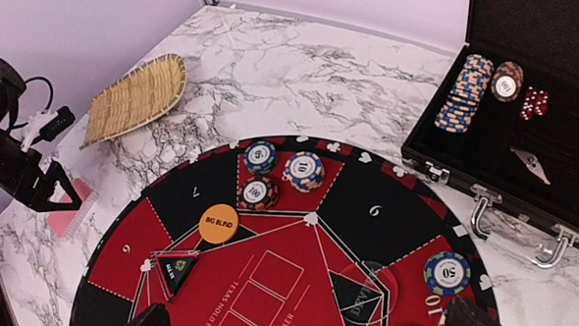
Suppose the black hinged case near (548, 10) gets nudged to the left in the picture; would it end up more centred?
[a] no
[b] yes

b

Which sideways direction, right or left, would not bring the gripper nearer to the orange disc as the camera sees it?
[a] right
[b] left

a

